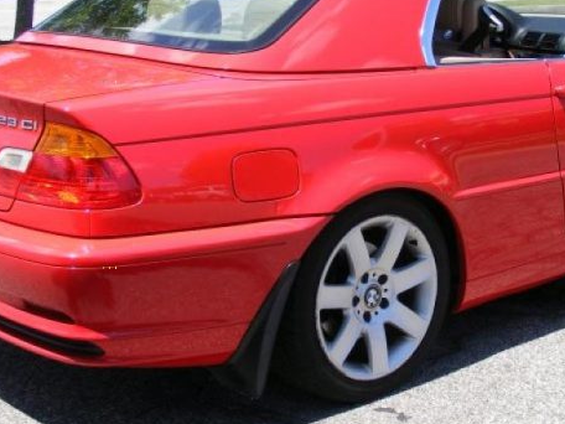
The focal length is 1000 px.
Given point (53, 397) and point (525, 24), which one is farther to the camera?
point (525, 24)

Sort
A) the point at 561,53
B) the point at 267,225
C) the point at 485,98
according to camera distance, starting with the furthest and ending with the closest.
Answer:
the point at 561,53
the point at 485,98
the point at 267,225

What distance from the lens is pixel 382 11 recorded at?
136 inches

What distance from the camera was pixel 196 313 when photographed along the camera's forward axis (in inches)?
117

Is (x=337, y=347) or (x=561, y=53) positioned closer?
(x=337, y=347)

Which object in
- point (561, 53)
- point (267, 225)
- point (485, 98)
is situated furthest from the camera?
point (561, 53)

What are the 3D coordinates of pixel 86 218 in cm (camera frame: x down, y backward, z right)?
(2, -283, -55)

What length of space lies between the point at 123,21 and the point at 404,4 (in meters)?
1.06

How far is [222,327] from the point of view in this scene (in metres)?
3.03

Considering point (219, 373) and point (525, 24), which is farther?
point (525, 24)

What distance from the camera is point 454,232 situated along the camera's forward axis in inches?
140

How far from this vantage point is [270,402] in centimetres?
348

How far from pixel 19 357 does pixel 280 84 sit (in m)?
1.54

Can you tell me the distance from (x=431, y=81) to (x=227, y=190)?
0.96 metres

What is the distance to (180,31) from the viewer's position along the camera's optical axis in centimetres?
349

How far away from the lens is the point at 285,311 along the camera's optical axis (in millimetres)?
3181

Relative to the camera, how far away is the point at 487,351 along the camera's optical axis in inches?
154

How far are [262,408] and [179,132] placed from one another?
1072mm

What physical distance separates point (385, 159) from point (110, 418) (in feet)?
4.10

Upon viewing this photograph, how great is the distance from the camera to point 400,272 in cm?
344

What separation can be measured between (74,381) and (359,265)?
1.14 metres

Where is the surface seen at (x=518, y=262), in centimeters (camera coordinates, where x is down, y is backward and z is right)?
(19, -379, 91)

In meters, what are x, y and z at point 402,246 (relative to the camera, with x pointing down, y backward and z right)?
(0.12, -3.43, 0.41)
